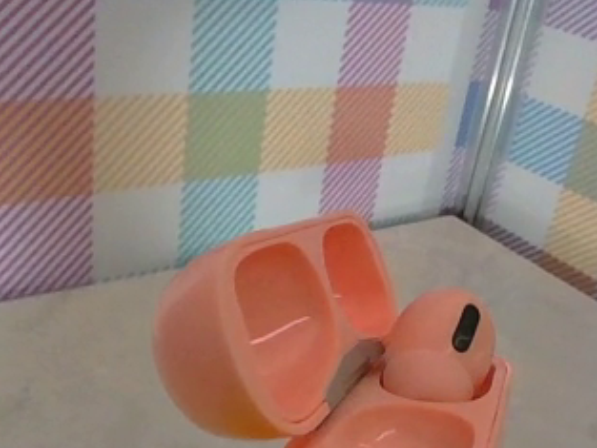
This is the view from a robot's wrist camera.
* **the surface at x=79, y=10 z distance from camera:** 61.3 centimetres
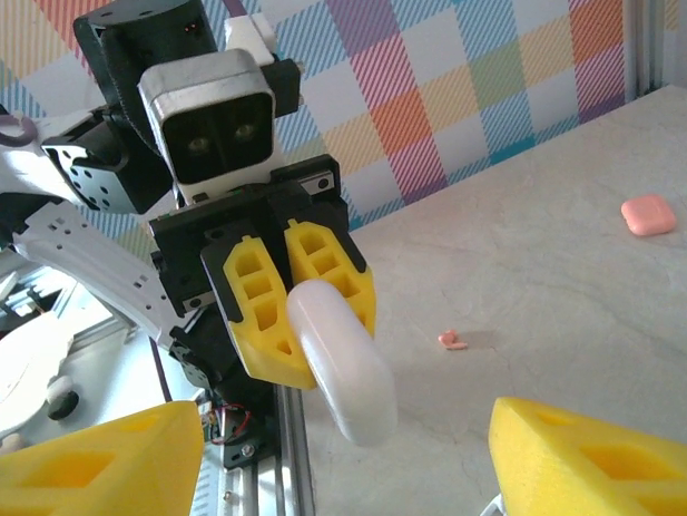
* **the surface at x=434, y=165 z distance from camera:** 78.9 centimetres
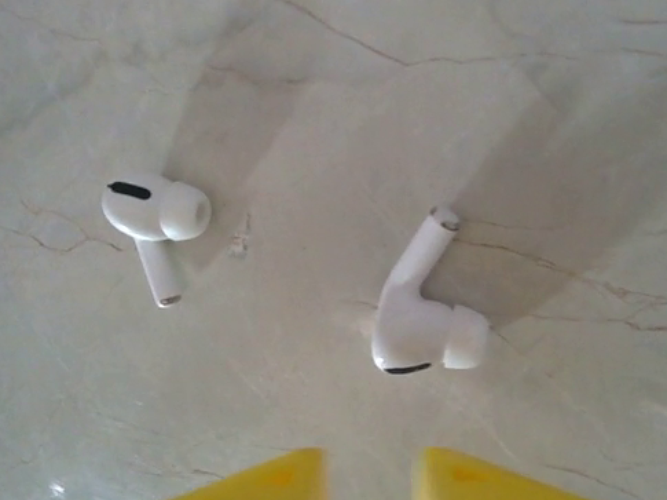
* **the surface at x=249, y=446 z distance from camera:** 14.2 centimetres
